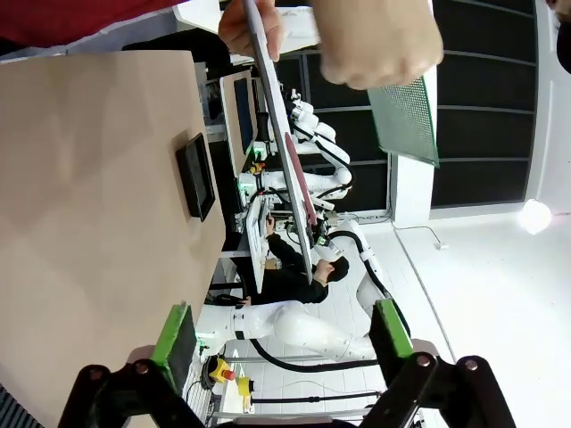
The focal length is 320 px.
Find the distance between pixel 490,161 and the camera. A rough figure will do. Looks like 479 cm.
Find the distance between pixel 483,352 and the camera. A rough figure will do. Looks like 277 cm.
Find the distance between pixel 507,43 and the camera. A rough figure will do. Looks like 373 cm.
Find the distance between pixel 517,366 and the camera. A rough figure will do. Looks like 248 cm.
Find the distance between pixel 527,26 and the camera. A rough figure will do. Looks like 349 cm.
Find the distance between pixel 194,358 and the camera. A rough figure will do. Looks like 95 cm.
